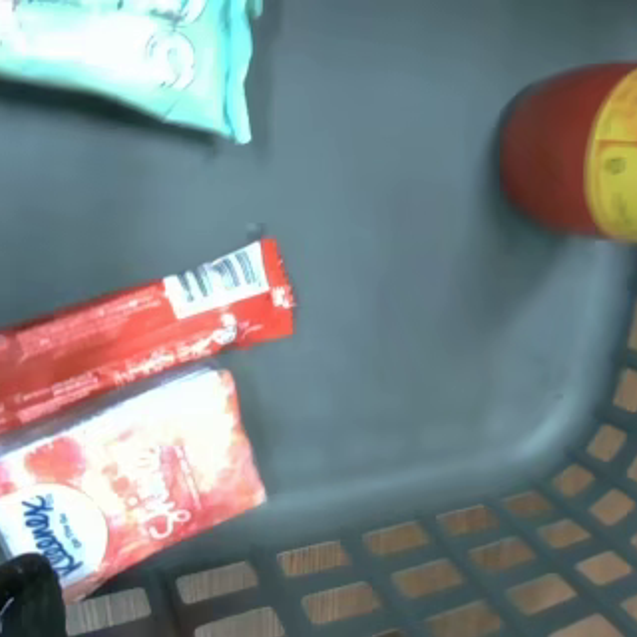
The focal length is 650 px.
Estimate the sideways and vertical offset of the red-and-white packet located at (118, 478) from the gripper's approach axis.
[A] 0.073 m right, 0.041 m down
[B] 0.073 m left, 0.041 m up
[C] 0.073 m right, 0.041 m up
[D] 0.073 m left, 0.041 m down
[D] 0.073 m left, 0.041 m down

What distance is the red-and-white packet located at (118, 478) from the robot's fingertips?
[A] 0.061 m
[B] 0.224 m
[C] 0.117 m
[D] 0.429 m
[C] 0.117 m

